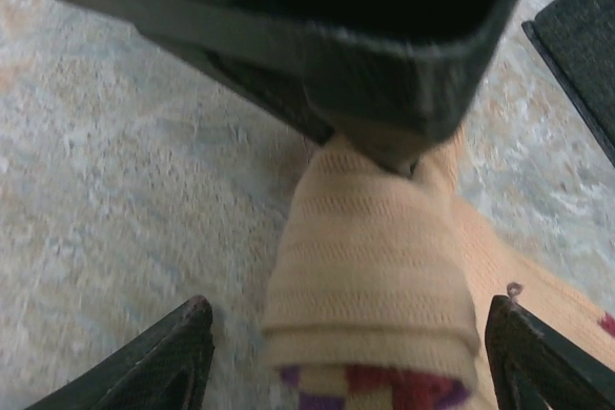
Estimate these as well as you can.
What translation of the gripper, in its own frame, lands the fingertips on the fabric near (391,269)?
Answer: 0.8 cm to the right; 2.0 cm up; 0.6 cm back
